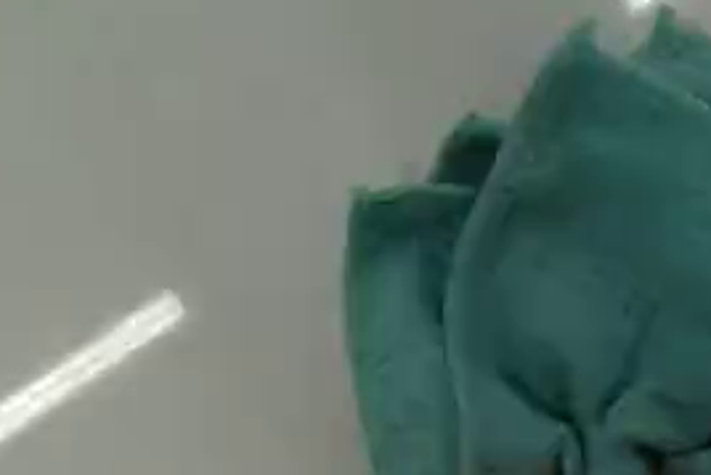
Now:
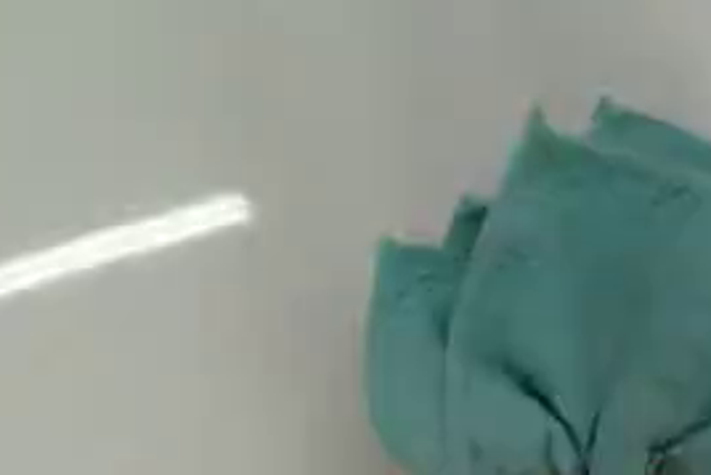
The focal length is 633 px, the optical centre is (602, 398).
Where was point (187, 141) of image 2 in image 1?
out of view
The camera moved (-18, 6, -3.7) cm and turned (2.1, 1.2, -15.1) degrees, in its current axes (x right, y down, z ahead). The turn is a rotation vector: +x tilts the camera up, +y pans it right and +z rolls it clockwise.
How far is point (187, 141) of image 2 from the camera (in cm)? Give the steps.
In image 1: out of view, so can't triangulate
Depth by eye ≈ 25.0 cm
